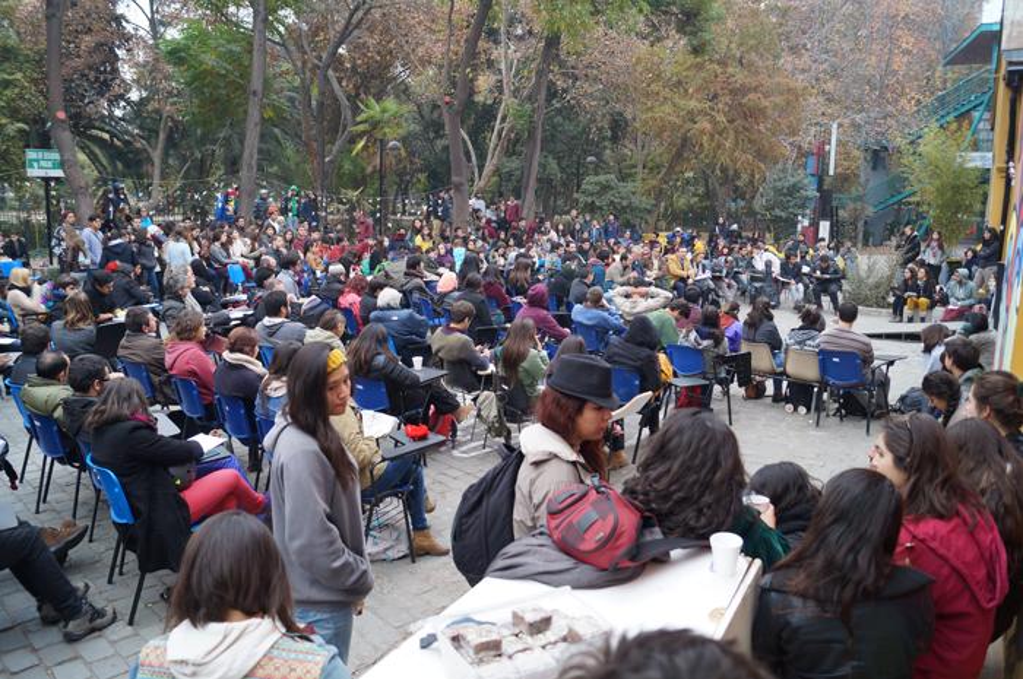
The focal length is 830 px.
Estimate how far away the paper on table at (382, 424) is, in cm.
513.7
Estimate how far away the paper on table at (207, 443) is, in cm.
520.7
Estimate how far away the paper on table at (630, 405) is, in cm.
528.5
